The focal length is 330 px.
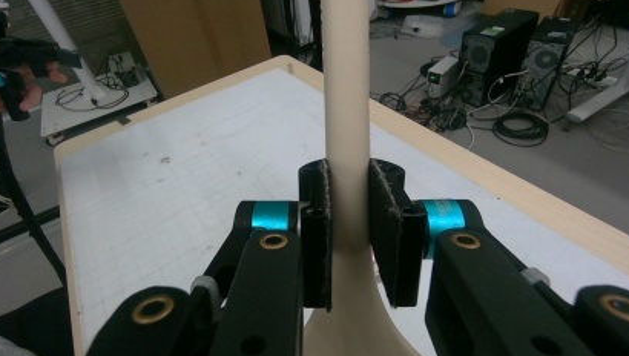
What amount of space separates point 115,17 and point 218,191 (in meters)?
2.416

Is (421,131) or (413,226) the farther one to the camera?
(421,131)

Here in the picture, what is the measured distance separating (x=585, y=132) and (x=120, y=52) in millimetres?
2768

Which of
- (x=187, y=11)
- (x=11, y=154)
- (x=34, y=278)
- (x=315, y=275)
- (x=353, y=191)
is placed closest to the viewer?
(x=315, y=275)

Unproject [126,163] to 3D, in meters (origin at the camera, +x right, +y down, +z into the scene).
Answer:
(-0.342, -0.027, 0.604)

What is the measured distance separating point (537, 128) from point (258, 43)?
1.617 meters

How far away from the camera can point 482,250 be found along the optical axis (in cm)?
6.4

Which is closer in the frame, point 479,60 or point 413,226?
point 413,226

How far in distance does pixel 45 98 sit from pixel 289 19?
1831 millimetres

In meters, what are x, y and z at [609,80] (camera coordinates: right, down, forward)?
(1.459, -0.482, 1.634)

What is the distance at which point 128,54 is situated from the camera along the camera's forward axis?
7.405 feet

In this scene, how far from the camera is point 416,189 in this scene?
46.7 cm

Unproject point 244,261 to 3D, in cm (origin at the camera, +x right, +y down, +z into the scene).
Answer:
(-1.3, 1.5, 6.2)

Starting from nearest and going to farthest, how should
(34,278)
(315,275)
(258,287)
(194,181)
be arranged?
(258,287) < (315,275) < (194,181) < (34,278)

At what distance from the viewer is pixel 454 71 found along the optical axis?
1684 mm

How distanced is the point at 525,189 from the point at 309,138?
33.6 cm

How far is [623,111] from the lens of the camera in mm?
1506

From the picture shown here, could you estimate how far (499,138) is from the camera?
148.1cm

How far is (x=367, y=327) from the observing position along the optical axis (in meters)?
0.121

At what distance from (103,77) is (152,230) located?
2287mm

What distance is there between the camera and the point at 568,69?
173.4cm

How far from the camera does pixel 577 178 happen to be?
1265 mm

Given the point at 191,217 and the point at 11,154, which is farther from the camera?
the point at 11,154
